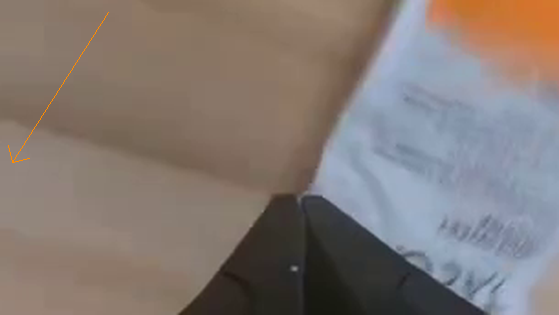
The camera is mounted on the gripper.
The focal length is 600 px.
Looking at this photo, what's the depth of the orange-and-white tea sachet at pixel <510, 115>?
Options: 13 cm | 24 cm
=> 13 cm
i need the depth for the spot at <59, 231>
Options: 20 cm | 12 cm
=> 12 cm
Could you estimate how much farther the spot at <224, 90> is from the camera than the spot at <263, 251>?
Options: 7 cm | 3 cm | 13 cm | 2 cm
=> 3 cm
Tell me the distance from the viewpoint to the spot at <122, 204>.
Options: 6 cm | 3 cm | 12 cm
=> 12 cm
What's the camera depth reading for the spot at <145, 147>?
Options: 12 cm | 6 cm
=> 12 cm
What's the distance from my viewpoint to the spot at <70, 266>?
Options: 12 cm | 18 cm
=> 12 cm
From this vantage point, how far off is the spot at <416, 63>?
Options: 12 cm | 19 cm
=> 12 cm
